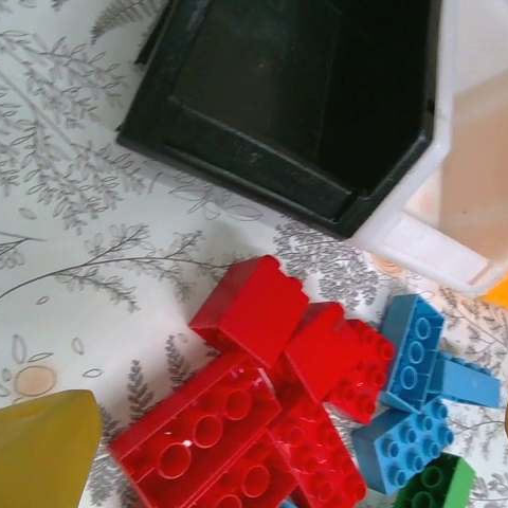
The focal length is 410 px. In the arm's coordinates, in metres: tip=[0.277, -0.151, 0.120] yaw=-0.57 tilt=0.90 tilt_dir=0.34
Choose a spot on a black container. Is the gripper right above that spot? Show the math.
Black container: pixel (296, 103)
Where the gripper would land: (151, 378)
Gap right in the image ~ 0.074 m
Gap up in the image ~ 0.155 m
Image right, in the arm's axes = (cos(yaw), sin(yaw)) = (cos(-0.57), sin(-0.57)) = (0.842, -0.540)
Image up, in the arm's axes = (-sin(yaw), cos(yaw)) = (0.540, 0.842)
Move = gap right * image right + gap up * image up = 0.074 * (0.842, -0.540) + 0.155 * (0.540, 0.842) = (0.146, 0.091) m
New position = tip + move = (0.277, -0.151) + (0.146, 0.091) = (0.423, -0.060) m
Distance to move = sqrt(0.146**2 + 0.091**2) = 0.172 m
Lined up (within 0.02 m)? 0.172 >= 0.02, so no
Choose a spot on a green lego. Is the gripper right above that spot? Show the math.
Green lego: pixel (442, 486)
Where the gripper would land: (151, 378)
Gap right in the image ~ 0.165 m
Gap up in the image ~ -0.069 m
Image right, in the arm's axes = (cos(yaw), sin(yaw)) = (cos(-0.57), sin(-0.57)) = (0.842, -0.540)
Image up, in the arm's axes = (-sin(yaw), cos(yaw)) = (0.540, 0.842)
Move = gap right * image right + gap up * image up = 0.165 * (0.842, -0.540) + (-0.069) * (0.540, 0.842) = (0.102, -0.147) m
New position = tip + move = (0.277, -0.151) + (0.102, -0.147) = (0.379, -0.298) m
Distance to move = sqrt(0.102**2 + (-0.147)**2) = 0.179 m
Lined up (within 0.02 m)? 0.179 >= 0.02, so no
